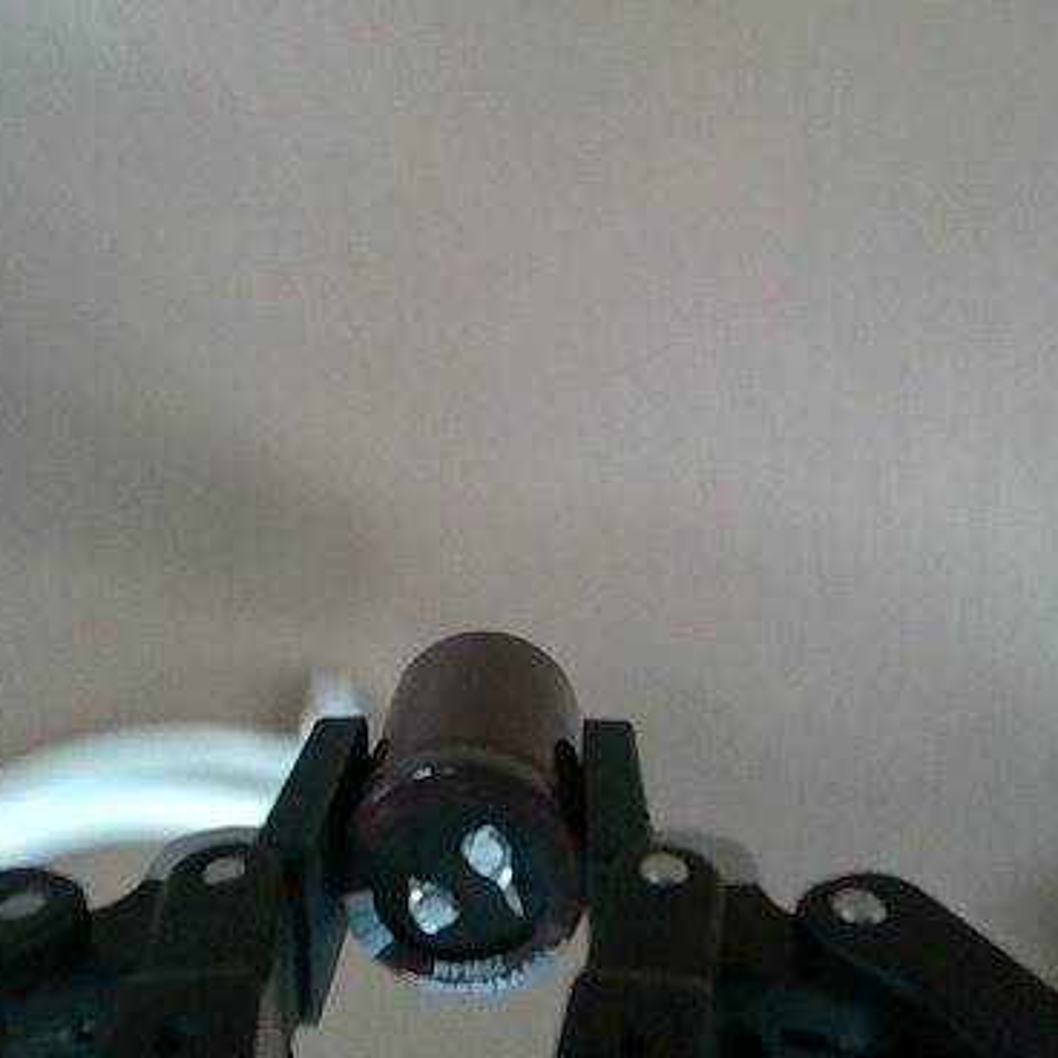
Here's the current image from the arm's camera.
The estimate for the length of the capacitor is 49 millimetres.
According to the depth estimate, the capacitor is 131 millimetres from the camera.
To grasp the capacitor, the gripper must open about 27 millimetres.
